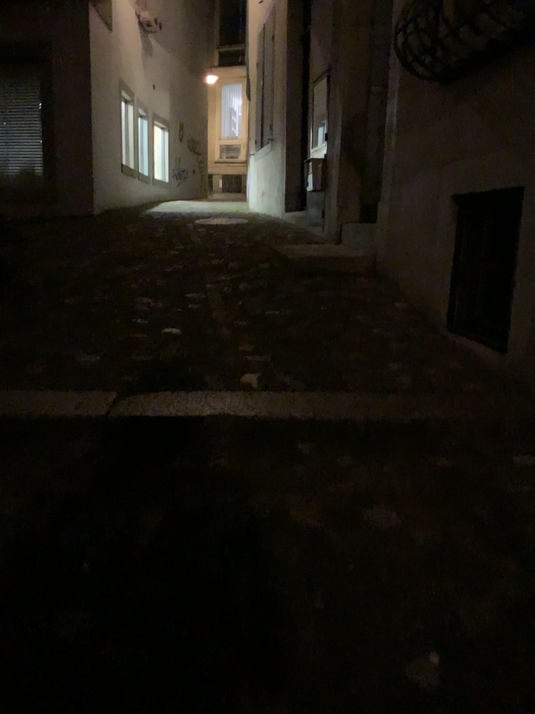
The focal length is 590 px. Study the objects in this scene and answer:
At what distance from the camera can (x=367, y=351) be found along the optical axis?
9.64 feet

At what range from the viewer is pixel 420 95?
355 centimetres

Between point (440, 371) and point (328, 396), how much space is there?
0.68 meters

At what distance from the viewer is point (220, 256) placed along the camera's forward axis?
4.85m

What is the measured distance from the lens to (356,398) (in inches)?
93.1

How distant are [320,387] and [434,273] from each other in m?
1.33

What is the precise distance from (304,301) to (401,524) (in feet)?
6.94

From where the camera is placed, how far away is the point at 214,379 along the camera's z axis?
2.52 m

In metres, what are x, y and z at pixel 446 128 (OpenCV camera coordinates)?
(0.98, -1.21, 3.22)

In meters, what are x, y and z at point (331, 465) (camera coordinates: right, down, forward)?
(0.23, 0.40, 2.05)

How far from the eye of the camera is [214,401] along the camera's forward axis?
2.26 meters

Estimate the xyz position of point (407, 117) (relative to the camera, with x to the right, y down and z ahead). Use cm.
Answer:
(89, -147, 375)

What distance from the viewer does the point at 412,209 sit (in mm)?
3709

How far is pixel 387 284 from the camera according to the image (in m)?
4.17

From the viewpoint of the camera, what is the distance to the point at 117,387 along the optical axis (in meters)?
2.39
